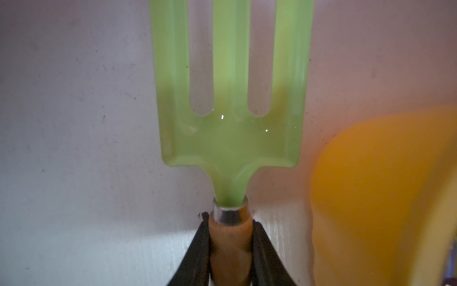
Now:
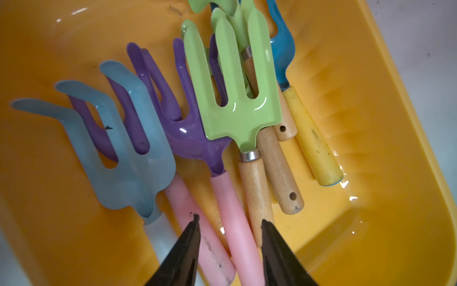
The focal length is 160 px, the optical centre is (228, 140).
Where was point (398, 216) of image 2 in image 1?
out of view
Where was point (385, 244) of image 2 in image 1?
out of view
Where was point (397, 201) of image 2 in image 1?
out of view
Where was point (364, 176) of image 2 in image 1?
out of view
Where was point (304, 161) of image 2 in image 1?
out of view
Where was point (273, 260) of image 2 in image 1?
on the gripper
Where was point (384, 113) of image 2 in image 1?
out of view
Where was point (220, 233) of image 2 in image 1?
out of view
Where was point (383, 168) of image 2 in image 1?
out of view
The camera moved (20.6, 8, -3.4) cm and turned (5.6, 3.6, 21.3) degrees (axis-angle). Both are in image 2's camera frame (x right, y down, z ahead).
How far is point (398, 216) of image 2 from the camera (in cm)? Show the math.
Match in image 1: out of view, so can't triangulate
Estimated depth ≈ 14.9 cm
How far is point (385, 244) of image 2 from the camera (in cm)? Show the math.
Match in image 1: out of view, so can't triangulate
Estimated depth ≈ 15.2 cm
